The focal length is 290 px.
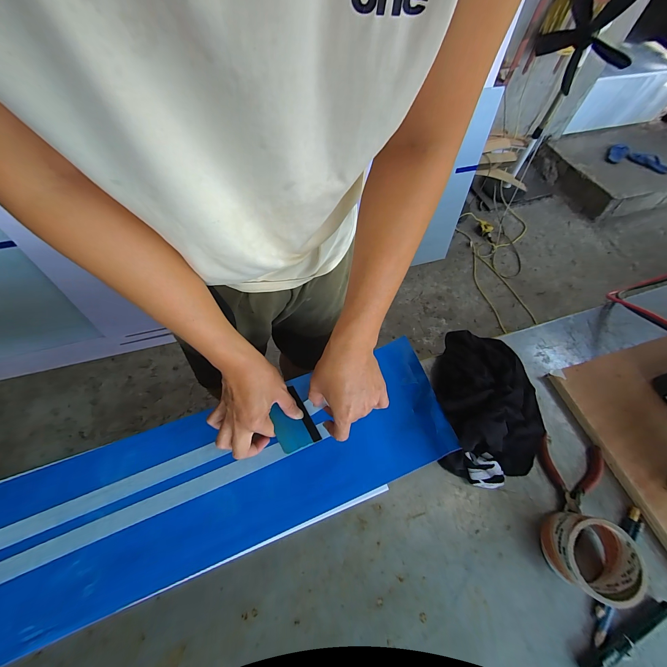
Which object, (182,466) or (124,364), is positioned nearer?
(182,466)

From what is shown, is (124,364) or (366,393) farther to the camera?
(124,364)

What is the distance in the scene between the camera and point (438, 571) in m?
0.369

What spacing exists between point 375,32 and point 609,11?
67.27 inches

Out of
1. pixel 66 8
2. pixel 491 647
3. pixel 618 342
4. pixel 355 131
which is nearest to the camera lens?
pixel 66 8

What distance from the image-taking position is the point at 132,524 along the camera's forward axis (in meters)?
0.379

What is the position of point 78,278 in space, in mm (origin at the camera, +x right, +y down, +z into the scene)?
(-959, -206, 1083)

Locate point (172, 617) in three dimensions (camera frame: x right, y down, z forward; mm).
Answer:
(-191, 337, 341)

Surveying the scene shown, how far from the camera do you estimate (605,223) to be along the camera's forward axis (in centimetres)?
179.7

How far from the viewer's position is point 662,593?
0.361m

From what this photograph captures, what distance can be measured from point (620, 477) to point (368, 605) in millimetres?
404

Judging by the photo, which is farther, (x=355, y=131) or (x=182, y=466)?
(x=182, y=466)

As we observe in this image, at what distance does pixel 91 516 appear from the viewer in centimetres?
38.2

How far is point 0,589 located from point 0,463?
1.108 metres

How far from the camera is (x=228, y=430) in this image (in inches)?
15.53

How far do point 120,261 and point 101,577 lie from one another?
38.4 cm

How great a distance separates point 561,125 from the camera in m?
1.854

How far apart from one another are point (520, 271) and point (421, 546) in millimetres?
1682

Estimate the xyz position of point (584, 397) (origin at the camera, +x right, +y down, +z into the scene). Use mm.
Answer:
(417, 105, 478)

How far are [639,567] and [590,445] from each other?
0.531 ft

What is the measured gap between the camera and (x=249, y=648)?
32.9cm

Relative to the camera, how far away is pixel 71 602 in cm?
33.9

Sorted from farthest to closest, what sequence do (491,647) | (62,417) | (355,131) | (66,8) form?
1. (62,417)
2. (491,647)
3. (355,131)
4. (66,8)
